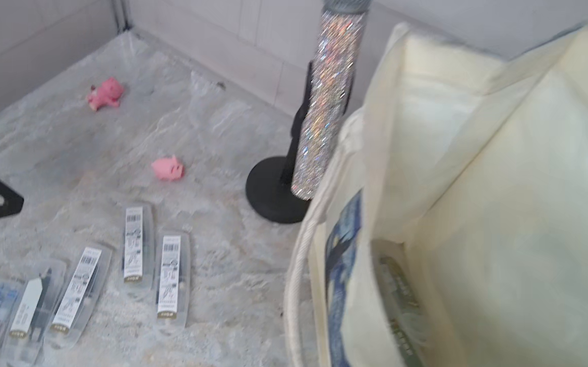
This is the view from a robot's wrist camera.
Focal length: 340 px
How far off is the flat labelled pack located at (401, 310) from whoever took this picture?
44.3 centimeters.

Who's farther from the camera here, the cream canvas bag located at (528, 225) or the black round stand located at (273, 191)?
The black round stand.

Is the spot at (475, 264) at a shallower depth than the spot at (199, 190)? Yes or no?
Yes.

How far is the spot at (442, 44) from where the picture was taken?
29.0 centimeters.

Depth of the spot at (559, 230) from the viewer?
32.1 centimeters.

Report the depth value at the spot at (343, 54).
34.2 centimeters.

